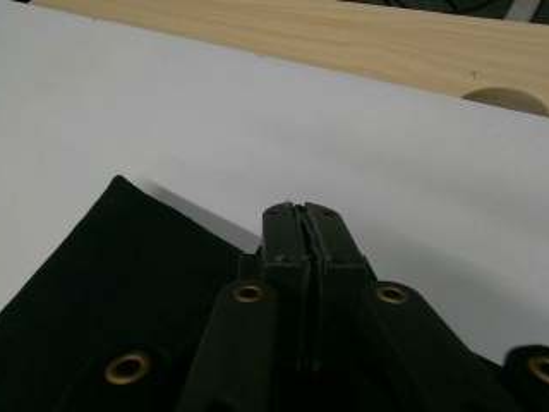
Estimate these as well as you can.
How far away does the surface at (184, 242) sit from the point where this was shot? 18.5 centimetres.
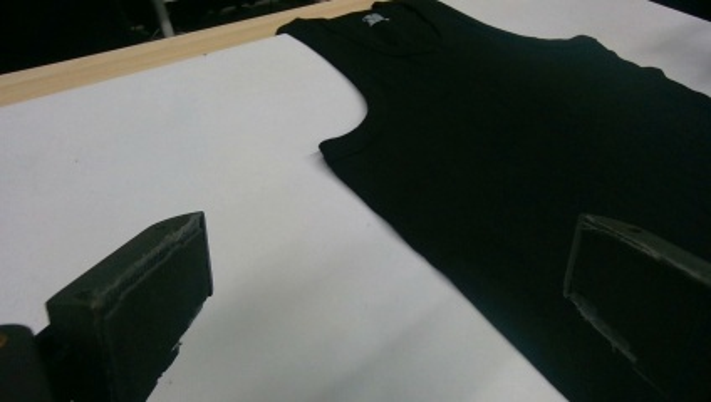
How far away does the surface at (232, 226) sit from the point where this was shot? 22.3 centimetres.
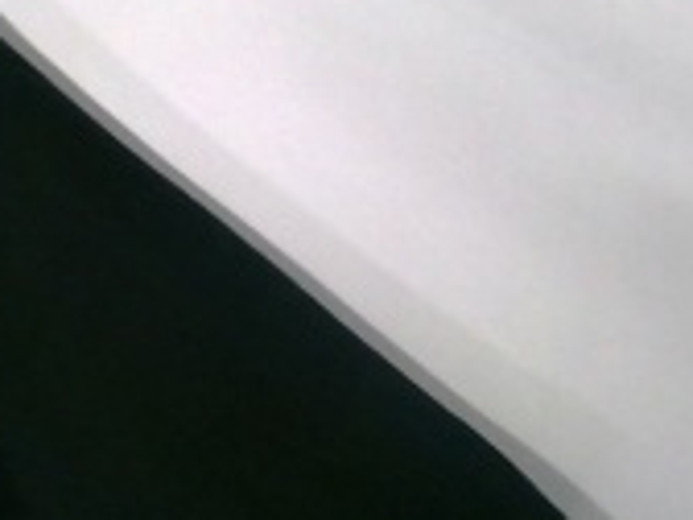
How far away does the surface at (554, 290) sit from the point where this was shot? 17.0 centimetres.
